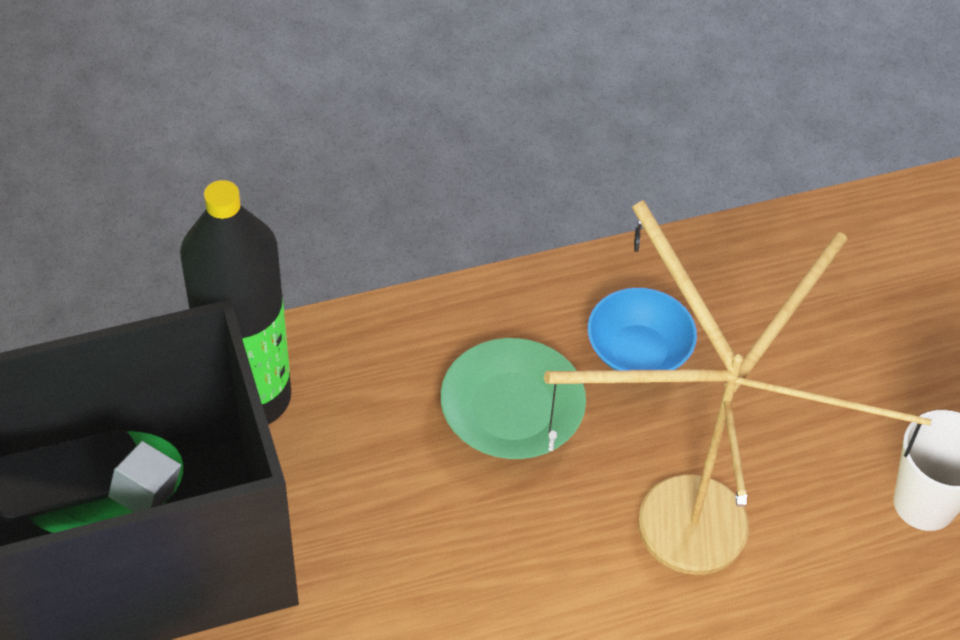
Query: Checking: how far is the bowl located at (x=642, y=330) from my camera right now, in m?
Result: About 1.80 metres from the camera.
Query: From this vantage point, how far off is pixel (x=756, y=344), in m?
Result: It's roughly 1.48 metres from the lens.
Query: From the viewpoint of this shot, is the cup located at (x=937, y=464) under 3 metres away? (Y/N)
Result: Y
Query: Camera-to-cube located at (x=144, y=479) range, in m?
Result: I'd estimate 1.46 metres.
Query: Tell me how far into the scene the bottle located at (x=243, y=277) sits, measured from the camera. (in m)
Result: I'd estimate 1.53 metres.
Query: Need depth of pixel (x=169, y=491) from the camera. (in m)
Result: Depth: 1.49 metres.
